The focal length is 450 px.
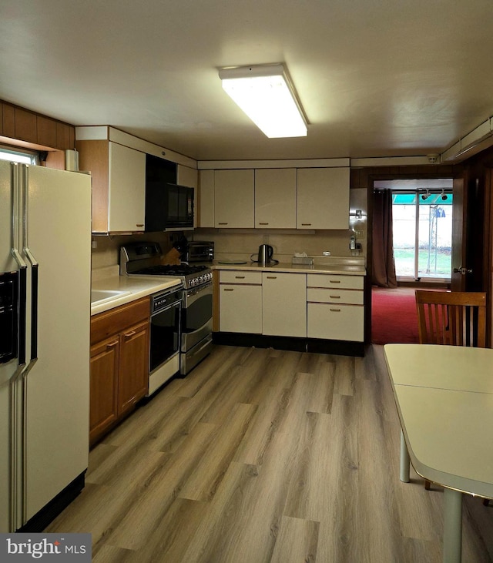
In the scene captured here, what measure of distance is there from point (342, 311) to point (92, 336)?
286 centimetres

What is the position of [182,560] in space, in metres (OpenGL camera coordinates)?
(-0.26, -1.14, -1.85)

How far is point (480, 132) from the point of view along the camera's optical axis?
11.2 ft

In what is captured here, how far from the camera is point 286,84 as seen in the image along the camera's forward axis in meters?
2.30

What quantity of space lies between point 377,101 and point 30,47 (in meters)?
1.93

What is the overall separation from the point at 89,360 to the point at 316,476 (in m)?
1.38

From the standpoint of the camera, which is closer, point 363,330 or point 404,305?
point 363,330

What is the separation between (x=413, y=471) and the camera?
2.57 m

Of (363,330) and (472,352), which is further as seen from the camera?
(363,330)

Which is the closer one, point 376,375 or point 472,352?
point 472,352

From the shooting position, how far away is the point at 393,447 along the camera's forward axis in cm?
282

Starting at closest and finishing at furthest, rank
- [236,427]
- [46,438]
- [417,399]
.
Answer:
[417,399]
[46,438]
[236,427]

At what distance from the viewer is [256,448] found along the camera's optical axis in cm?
281

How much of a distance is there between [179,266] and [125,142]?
140 cm

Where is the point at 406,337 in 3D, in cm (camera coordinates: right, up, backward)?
(203, -71, -578)

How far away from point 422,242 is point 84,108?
865 cm

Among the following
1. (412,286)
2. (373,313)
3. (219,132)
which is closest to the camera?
(219,132)

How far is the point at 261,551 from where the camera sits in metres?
1.91

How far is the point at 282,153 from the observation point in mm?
4781

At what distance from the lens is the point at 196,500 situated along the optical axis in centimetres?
227

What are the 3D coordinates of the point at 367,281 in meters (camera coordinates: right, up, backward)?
(1.35, 0.00, -5.04)

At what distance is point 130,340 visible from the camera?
3.15m

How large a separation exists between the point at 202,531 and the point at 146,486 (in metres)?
0.48
